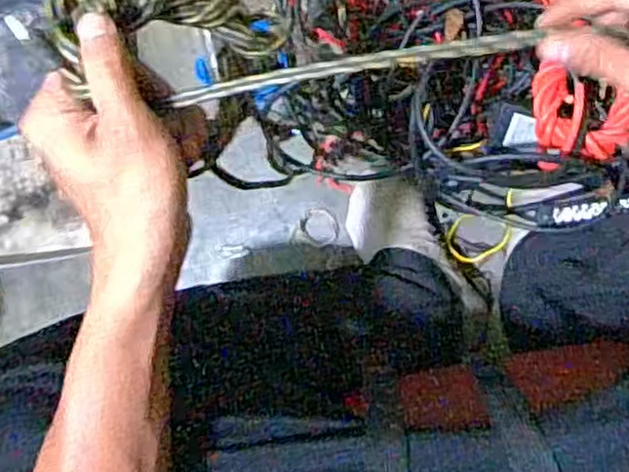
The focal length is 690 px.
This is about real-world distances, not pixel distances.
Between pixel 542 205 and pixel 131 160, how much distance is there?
475 millimetres

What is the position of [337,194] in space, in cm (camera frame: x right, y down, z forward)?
(3.0, -4.9, 79.0)

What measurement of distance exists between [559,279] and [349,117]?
26.7 cm

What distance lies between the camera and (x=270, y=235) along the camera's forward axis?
2.669 feet

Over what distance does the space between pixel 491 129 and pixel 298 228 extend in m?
0.248

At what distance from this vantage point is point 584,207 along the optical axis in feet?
2.188

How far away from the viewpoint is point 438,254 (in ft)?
2.358

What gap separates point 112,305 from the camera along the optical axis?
14.27 inches

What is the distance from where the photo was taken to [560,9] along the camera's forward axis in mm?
313

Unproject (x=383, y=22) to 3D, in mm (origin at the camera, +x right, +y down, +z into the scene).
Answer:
(66, -200, 627)

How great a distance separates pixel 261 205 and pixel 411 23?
0.945 feet

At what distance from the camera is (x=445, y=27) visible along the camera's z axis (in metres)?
0.605

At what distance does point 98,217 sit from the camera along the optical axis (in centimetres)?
35.2

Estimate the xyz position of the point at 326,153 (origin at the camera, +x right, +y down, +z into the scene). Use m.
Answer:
(0.016, -0.092, 0.758)

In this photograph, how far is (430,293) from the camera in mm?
704

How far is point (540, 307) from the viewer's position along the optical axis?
63.9cm

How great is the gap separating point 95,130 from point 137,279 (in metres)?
0.075
